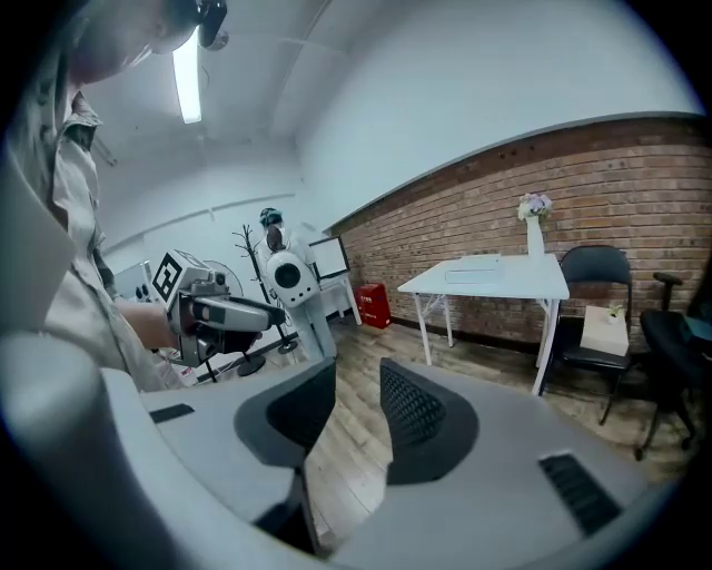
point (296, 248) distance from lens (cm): 142.2
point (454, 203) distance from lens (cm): 109.0
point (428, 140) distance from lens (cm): 91.7
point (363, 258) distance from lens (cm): 224.1
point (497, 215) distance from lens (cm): 87.5
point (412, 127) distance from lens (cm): 95.7
